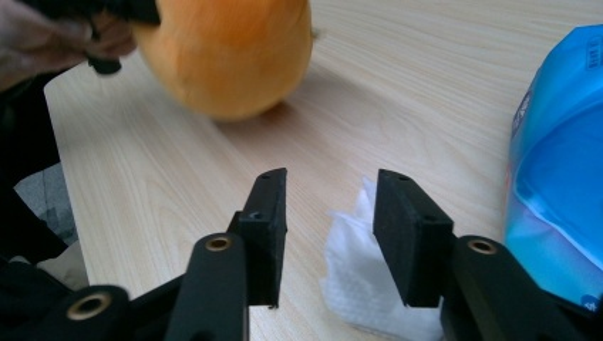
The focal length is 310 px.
Camera-to-packet at pixel 562,176 range in inches? Answer in JSON.
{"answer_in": 4.8}

Is the separation between the crumpled white wipe at pixel 356,270 and the camera under 3 in? Answer in JSON.
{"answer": false}

What's the camera's distance to the spot at pixel 324,226 in inches? Answer in JSON.
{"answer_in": 7.9}

Taking depth into account, what's the distance between the crumpled white wipe at pixel 356,270 and the spot at pixel 324,226 in inches? Answer in JSON.
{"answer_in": 1.5}

Please determine how far apart the spot at pixel 164,242 and the packet at pixel 562,176 are. Measure in inches. Answer in JSON.
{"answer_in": 9.3}

